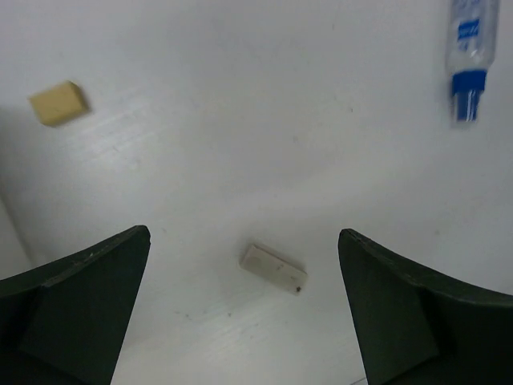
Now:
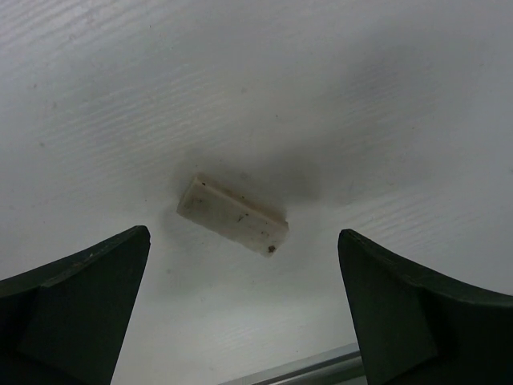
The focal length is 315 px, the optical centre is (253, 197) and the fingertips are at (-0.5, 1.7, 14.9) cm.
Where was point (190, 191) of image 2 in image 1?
[249, 252]
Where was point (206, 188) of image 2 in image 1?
[258, 250]
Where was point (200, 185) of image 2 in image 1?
[255, 248]
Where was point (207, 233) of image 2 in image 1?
[258, 279]
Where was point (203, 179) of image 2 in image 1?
[255, 245]
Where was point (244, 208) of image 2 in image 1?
[280, 262]
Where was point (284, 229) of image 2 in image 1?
[305, 275]
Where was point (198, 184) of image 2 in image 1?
[253, 248]
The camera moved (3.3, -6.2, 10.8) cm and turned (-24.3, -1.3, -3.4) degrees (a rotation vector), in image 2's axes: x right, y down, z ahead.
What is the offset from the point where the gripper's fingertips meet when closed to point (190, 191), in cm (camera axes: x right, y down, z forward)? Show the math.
In image 1: (249, 252)
Lens distortion: small
Corrected for the turn = (249, 252) rotated by (24.3, 1.3, 3.4) degrees = (257, 116)
Shift in y = 116 - 191 = -75 px
Pixels from centre = 116 - 197 = -81 px
Depth = (focal length × move down - pixels from centre × move ahead) / shift = (315 × (-6.2) - (-81) × 10.8) / (-75) = (-1953 - (-874.8)) / (-75) = -1078.2 / (-75) = 14.4 cm
Right of the camera = (x - centre x) × depth / focal length = (190 - 253) × 14.4 / 315 = -2.9 cm
Down from the camera = (y - centre y) × depth / focal length = (191 - 197) × 14.4 / 315 = -0.3 cm
Offset = (right, down, depth) - fingertips = (-2.9, -0.3, 14.4) - (-0.5, 1.7, 14.9) = (-2.4, -2.0, -0.5) cm
Between the fingers? maybe
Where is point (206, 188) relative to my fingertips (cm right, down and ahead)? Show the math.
In image 1: (258, 250)
Lens distortion: small
Corrected for the turn = (258, 250) rotated by (24.3, 1.3, 3.4) degrees = (266, 115)
Shift in y = 115 - 188 = -73 px
Pixels from centre = 115 - 197 = -82 px
Depth = (focal length × move down - pixels from centre × move ahead) / shift = (315 × (-6.2) - (-82) × 10.8) / (-73) = (-1953 - (-885.6)) / (-73) = -1067.4 / (-73) = 14.6 cm
Right of the camera = (x - centre x) × depth / focal length = (206 - 253) × 14.6 / 315 = -2.2 cm
Down from the camera = (y - centre y) × depth / focal length = (188 - 197) × 14.6 / 315 = -0.4 cm
Offset = (right, down, depth) - fingertips = (-2.2, -0.4, 14.6) - (-0.5, 1.7, 14.9) = (-1.7, -2.1, -0.3) cm
Between the fingers? maybe
